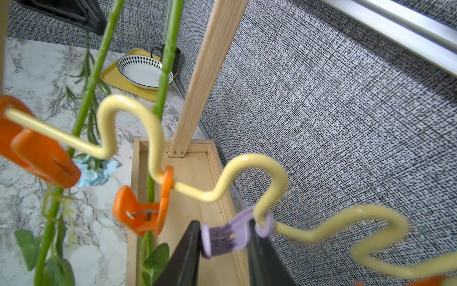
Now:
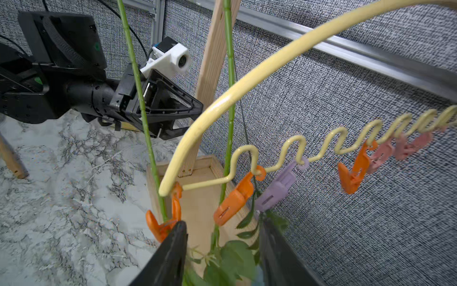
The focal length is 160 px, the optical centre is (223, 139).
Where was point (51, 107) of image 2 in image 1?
moved
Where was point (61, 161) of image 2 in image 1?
[46, 113]
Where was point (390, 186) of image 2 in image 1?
[426, 250]
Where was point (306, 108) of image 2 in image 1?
[335, 114]
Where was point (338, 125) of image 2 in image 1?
[373, 148]
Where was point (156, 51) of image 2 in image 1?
moved
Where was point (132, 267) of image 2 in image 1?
[92, 246]
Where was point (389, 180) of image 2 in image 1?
[428, 243]
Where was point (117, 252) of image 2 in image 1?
[80, 226]
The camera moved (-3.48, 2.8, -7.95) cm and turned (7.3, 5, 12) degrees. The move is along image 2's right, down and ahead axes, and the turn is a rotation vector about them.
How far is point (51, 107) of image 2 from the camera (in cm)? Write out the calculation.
Match in image 1: it moved, so can't triangulate
Depth by eye ≈ 21.3 cm
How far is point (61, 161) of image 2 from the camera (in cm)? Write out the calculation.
Match in image 1: (46, 113)
Lens distortion: small
With the camera's turn undone = (46, 113) rotated by (-7.3, -5, -12) degrees = (12, 175)
Disparity in x = 12 − 61 = -49 px
Pixels from centre = 12 − 223 = -211 px
Depth = (focal length × move right − pixels from centre × move ahead) ÷ disparity = (160 × (-3.48) − (-211) × (-7.95)) ÷ (-49) = (-556.8 − 1677.45) ÷ (-49) = -2234.25 ÷ (-49) = 45.6 cm
